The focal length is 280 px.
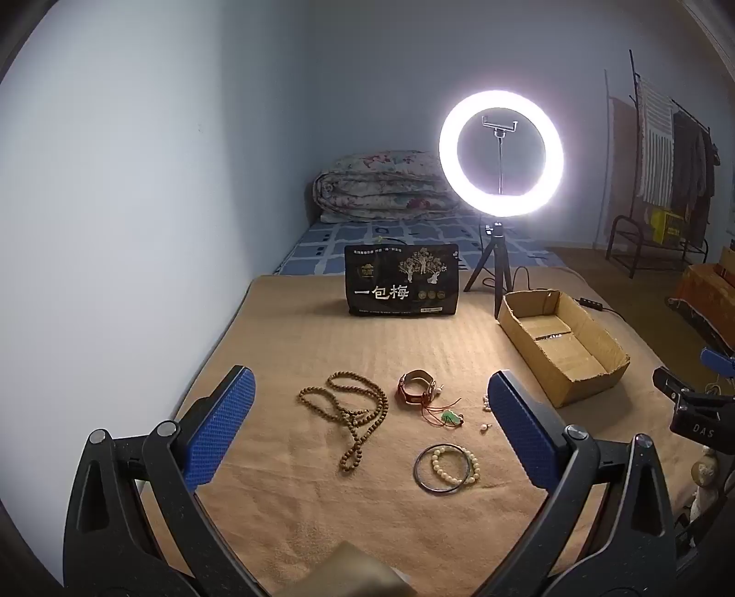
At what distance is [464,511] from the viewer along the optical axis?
23.7cm

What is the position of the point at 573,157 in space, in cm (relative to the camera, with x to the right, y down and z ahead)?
(149.1, -96.4, 149.9)

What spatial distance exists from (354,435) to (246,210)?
0.619m

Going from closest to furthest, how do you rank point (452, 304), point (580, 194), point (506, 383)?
1. point (506, 383)
2. point (452, 304)
3. point (580, 194)

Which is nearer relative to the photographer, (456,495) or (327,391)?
(456,495)

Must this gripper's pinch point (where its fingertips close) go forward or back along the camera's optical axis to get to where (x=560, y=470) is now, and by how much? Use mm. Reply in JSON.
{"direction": "back", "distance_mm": 77}

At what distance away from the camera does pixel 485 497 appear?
9.79 inches

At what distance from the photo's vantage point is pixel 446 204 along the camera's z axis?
129.2cm

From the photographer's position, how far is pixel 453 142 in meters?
0.467

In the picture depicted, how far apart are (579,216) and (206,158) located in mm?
2362

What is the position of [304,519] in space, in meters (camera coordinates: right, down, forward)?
(-0.074, 0.263, 0.239)

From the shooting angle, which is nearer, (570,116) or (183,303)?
(183,303)

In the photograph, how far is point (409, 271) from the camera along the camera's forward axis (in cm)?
57.5

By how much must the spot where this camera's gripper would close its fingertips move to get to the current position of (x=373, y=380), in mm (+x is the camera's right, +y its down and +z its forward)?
(8, 111, 308)

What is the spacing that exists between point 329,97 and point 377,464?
1.704m

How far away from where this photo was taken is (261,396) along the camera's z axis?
409 mm

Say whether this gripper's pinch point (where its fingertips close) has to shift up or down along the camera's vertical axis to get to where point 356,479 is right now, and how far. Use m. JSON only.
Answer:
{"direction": "down", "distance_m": 0.196}

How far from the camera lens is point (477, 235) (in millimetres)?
1109

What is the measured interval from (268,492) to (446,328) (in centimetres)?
43.5

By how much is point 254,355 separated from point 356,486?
314 millimetres

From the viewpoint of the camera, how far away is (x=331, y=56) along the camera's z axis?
121.9 centimetres

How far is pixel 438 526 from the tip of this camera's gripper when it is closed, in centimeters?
26.0

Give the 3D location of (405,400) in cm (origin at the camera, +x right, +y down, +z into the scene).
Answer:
(5.5, 16.4, 39.5)

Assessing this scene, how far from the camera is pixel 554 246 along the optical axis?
6.111ft

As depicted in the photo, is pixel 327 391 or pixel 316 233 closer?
pixel 327 391

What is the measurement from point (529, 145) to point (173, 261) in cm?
69.8

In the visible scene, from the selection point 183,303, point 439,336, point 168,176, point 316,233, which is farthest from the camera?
point 316,233
